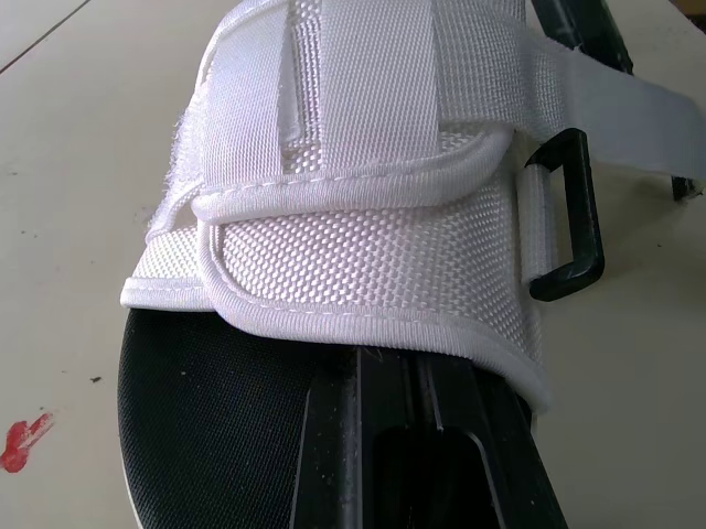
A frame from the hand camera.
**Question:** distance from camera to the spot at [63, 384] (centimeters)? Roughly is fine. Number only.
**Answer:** 11

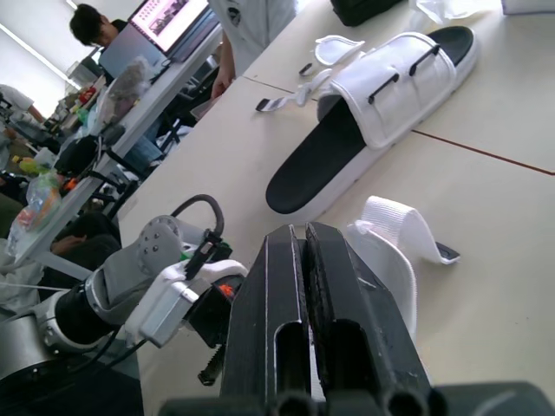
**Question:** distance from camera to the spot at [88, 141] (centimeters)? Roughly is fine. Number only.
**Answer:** 119

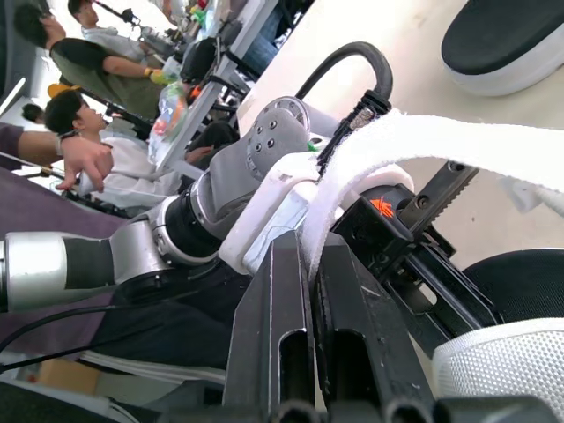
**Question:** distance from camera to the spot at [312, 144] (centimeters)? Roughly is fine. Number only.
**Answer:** 17

